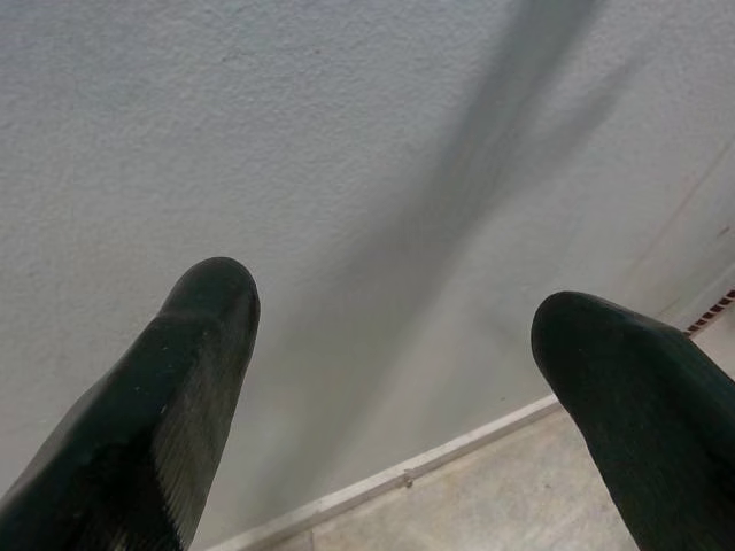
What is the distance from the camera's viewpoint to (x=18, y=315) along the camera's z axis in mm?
188

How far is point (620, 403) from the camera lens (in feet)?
0.247

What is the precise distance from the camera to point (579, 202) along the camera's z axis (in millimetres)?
307

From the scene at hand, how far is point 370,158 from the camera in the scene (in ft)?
0.685

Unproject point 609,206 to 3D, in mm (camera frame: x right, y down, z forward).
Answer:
(170, -51, 327)

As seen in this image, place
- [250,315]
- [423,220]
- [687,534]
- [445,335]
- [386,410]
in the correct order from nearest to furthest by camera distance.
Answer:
[687,534] < [250,315] < [423,220] < [445,335] < [386,410]

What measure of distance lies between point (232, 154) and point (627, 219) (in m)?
0.309

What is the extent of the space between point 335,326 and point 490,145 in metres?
0.143

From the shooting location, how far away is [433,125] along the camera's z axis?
209mm

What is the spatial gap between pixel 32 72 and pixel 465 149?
0.173 m

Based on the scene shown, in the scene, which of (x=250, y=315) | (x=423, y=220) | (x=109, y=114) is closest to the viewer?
(x=250, y=315)

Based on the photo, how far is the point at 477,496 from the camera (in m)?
0.774

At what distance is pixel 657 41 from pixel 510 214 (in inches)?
4.40

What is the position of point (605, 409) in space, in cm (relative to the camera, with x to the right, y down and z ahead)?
(4.1, 2.3, 8.0)

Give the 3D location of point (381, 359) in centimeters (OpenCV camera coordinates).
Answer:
(0.9, 6.4, 36.1)

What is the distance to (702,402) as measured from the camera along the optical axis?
0.201ft

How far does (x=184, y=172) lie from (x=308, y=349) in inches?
6.14

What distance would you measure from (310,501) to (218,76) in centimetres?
59.9

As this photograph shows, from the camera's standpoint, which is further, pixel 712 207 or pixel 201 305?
pixel 712 207

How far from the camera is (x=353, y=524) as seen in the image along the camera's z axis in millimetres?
729

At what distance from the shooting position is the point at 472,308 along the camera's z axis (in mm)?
357

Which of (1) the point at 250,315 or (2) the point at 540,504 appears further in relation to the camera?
(2) the point at 540,504

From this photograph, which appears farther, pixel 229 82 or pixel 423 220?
pixel 423 220
